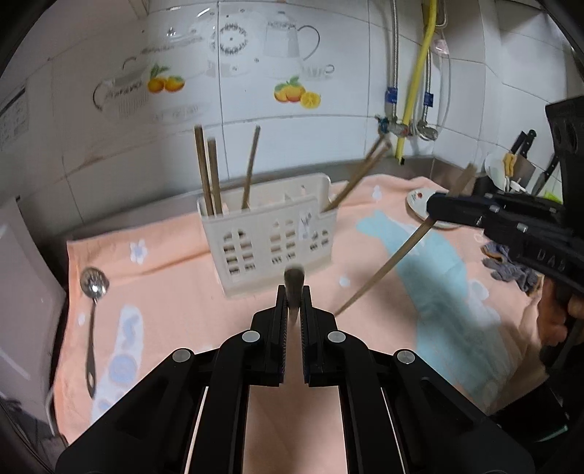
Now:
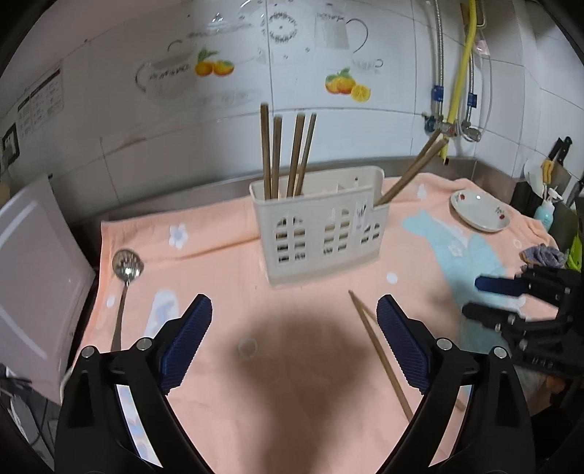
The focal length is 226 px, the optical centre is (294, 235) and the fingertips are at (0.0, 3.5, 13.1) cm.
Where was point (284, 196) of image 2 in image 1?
[228, 211]
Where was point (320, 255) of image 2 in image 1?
[269, 264]
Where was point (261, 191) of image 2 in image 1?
[204, 209]
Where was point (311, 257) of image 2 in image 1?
[260, 267]
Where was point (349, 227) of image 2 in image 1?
[295, 236]
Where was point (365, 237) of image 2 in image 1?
[313, 244]
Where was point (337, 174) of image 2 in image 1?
[284, 184]
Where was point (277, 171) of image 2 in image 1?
[217, 188]
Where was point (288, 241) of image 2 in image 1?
[236, 254]
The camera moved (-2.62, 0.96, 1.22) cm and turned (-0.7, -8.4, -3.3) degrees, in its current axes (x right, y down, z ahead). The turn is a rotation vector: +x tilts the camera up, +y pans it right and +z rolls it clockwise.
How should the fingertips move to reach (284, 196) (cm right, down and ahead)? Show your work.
In image 1: (228, 211)
Lens distortion: too large to triangulate
Depth ≈ 30.4 cm
Right of the camera ≈ -1.4 cm
Down from the camera ≈ -5.4 cm
Offset = (right, down, depth) - fingertips = (-1.4, -5.4, 30.4) - (0.0, 3.5, 13.1) = (-1.4, -8.9, 17.3) cm
Between the fingers? no
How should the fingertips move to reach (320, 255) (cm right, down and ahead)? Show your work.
In image 1: (269, 264)
Lens distortion: too large to triangulate
Depth ≈ 30.7 cm
Right of the camera = (x - centre x) × depth / focal length = (320 - 294) × 30.7 / 226 = 3.5 cm
Down from the camera = (y - centre y) × depth / focal length = (255 - 235) × 30.7 / 226 = 2.7 cm
Offset = (right, down, depth) - fingertips = (3.5, 2.7, 30.7) - (0.0, 3.5, 13.1) = (3.5, -0.8, 17.6) cm
Between the fingers? no
